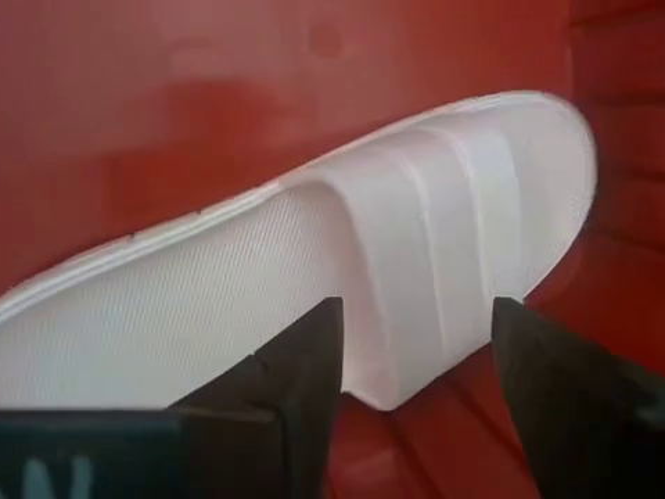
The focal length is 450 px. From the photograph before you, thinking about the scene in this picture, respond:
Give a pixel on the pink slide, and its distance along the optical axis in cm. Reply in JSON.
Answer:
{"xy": [326, 277], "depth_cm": 16.6}

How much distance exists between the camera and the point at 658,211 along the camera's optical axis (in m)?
0.18

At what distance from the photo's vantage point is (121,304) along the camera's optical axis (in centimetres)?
15.6

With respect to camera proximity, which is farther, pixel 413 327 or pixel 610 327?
pixel 610 327

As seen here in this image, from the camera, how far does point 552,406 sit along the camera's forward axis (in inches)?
2.99

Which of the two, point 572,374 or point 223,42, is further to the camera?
point 223,42

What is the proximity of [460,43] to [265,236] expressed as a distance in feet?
0.39

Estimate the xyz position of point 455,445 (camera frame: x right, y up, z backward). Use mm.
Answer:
(46, -73, -163)

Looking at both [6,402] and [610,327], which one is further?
[610,327]

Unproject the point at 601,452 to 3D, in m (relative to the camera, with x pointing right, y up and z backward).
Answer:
(0.040, -0.030, -0.063)

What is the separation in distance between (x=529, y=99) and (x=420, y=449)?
144mm

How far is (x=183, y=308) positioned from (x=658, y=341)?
0.18 m

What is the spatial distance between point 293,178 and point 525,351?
9.9 centimetres

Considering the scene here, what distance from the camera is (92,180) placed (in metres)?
0.17

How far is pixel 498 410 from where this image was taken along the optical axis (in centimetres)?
17.2

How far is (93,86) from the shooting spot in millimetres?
163

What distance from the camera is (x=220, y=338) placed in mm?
168

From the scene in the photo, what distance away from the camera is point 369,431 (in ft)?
0.59
